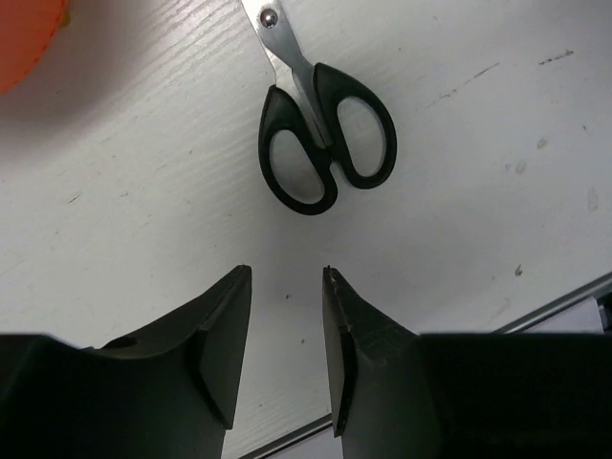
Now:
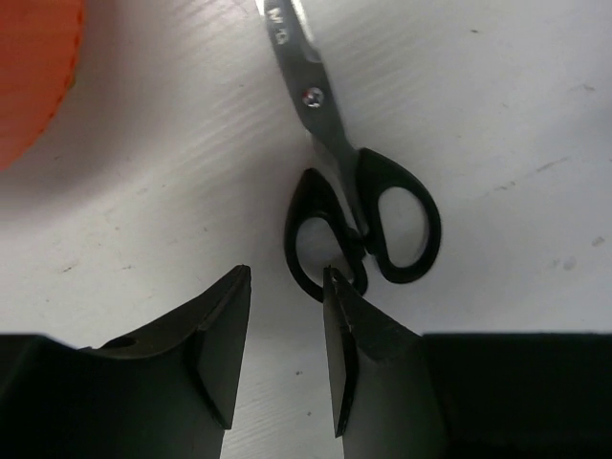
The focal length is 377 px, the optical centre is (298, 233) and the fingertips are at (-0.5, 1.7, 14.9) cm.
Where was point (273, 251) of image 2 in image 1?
[252, 169]
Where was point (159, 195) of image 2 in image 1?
[148, 121]
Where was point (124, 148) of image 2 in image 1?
[116, 80]
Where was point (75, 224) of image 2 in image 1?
[76, 155]
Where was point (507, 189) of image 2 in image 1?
[450, 97]
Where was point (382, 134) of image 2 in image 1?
[334, 51]
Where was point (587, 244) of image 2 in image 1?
[532, 147]
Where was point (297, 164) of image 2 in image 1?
[263, 83]
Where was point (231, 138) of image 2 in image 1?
[205, 63]
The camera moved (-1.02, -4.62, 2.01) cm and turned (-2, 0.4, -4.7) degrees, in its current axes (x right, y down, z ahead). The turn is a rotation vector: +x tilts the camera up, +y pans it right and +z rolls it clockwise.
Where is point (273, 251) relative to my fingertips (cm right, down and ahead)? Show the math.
Same point in image 1: (252, 169)
Lens distortion: small
Without the rotation = (252, 169) rotated by (2, -0.4, 4.7) degrees = (255, 152)
Parallax in y = 152 - 251 = -99 px
Pixels from centre = 152 - 233 = -81 px
Depth = (focal length · move down - pixels from centre · move ahead) / parallax = (377 · (-4.62) - (-81) · 2.01) / (-99) = (-1741.74 - (-162.81)) / (-99) = -1578.93 / (-99) = 15.9 cm
Right of the camera = (x - centre x) · depth / focal length = (273 - 298) · 15.9 / 377 = -1.1 cm
Down from the camera = (y - centre y) · depth / focal length = (251 - 233) · 15.9 / 377 = 0.8 cm
Offset = (right, down, depth) - fingertips = (-1.1, 0.8, 15.9) - (-0.5, 1.7, 14.9) = (-0.6, -0.9, 1.0) cm
Between the fingers? maybe
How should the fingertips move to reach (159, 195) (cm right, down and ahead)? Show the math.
Same point in image 1: (148, 121)
Lens distortion: small
Without the rotation = (148, 121) rotated by (2, -0.4, 4.7) degrees = (154, 94)
Parallax in y = 94 - 195 = -101 px
Pixels from centre = 94 - 233 = -139 px
Depth = (focal length · move down - pixels from centre · move ahead) / parallax = (377 · (-4.62) - (-139) · 2.01) / (-101) = (-1741.74 - (-279.39)) / (-101) = -1462.35 / (-101) = 14.5 cm
Right of the camera = (x - centre x) · depth / focal length = (159 - 298) · 14.5 / 377 = -5.3 cm
Down from the camera = (y - centre y) · depth / focal length = (195 - 233) · 14.5 / 377 = -1.5 cm
Offset = (right, down, depth) - fingertips = (-5.3, -1.5, 14.5) - (-0.5, 1.7, 14.9) = (-4.8, -3.2, -0.4) cm
Between the fingers? no
